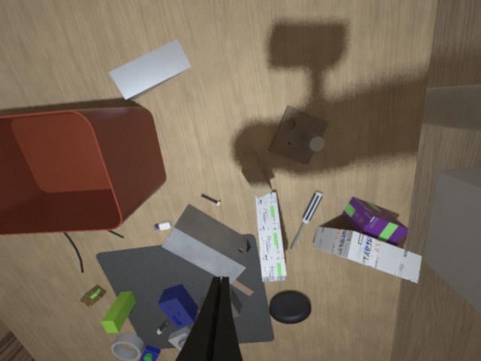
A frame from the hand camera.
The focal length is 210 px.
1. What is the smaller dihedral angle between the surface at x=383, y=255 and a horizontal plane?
32°
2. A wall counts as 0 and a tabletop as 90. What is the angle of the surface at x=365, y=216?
0°
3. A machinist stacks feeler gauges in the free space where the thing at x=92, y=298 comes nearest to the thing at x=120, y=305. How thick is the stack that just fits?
4.3 cm
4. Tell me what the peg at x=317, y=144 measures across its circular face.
2.4 cm
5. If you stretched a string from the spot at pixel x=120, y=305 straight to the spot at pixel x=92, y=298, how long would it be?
9.7 cm
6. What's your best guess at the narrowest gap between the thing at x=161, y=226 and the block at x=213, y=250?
1.7 cm
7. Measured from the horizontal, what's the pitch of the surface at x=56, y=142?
0°
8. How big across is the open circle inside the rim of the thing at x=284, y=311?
10.9 cm
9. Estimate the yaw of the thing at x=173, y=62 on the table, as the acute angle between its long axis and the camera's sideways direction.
26°
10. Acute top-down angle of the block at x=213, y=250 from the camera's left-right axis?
34°
